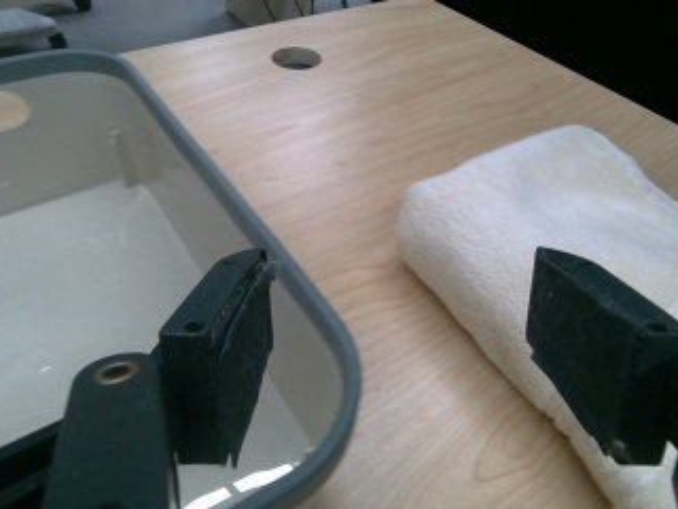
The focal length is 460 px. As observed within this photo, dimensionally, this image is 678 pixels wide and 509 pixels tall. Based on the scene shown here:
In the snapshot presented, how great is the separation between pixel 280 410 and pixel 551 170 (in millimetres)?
210

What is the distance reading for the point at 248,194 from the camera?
1.052 ft

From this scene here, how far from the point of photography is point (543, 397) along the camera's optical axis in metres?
0.201

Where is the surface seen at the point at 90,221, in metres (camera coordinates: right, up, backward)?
(-0.154, 0.020, -0.289)

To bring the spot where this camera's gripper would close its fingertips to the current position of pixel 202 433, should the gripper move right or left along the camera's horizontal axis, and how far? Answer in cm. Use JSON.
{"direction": "left", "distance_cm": 3.4}

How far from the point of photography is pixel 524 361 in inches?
8.05

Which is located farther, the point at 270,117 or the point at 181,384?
the point at 270,117

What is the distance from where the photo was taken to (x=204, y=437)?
7.2 centimetres

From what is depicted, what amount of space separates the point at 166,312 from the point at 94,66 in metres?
0.145

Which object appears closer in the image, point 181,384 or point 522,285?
point 181,384

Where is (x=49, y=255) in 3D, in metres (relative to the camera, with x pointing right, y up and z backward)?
(-0.167, -0.001, -0.270)

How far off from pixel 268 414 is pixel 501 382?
11.8 centimetres

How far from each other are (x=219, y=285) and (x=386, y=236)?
22.3cm

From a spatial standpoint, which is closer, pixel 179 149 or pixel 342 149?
pixel 179 149

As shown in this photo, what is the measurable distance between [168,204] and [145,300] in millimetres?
64

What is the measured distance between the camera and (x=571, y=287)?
8.2 centimetres

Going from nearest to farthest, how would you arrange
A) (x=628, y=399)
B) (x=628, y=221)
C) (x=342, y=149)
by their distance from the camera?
(x=628, y=399), (x=628, y=221), (x=342, y=149)

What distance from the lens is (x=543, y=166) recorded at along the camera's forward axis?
277 millimetres

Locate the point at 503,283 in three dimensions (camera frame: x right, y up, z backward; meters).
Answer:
(0.078, -0.014, -0.215)

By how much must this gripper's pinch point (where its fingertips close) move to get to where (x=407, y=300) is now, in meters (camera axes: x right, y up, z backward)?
(0.027, -0.019, -0.154)

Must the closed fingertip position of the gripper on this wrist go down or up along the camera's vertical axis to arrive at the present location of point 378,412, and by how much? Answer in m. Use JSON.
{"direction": "down", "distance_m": 0.068}

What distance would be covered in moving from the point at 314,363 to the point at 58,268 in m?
0.182

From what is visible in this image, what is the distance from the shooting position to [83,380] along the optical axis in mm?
65

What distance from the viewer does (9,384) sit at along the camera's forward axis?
0.715 ft

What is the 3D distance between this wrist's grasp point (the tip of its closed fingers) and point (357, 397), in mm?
40

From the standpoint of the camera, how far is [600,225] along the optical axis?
251mm

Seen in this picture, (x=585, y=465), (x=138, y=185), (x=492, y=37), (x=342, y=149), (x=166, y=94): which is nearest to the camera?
(x=585, y=465)
